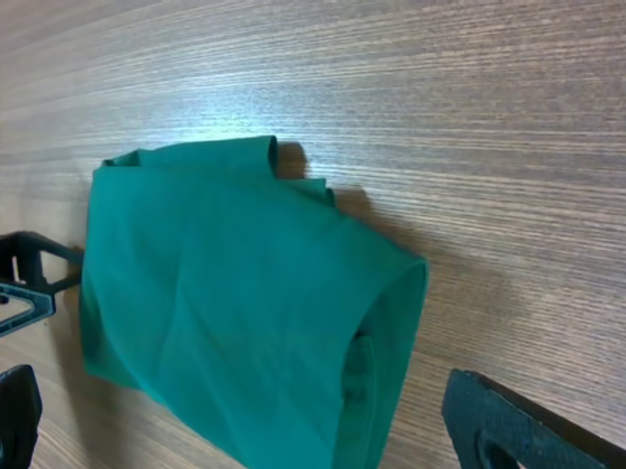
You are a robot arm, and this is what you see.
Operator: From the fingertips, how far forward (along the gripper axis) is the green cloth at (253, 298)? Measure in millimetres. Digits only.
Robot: 110
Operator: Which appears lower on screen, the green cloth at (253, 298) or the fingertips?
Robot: the fingertips
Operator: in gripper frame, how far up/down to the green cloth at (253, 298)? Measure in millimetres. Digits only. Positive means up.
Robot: -49
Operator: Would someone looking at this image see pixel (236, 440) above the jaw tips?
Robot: no
